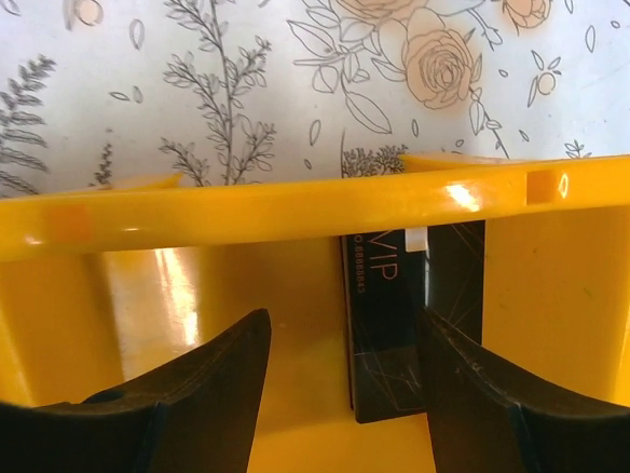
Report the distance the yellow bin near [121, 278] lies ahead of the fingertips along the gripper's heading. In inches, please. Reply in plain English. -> 0.4 inches or so.
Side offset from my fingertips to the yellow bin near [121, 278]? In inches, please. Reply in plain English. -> Looks like 3.1 inches left.
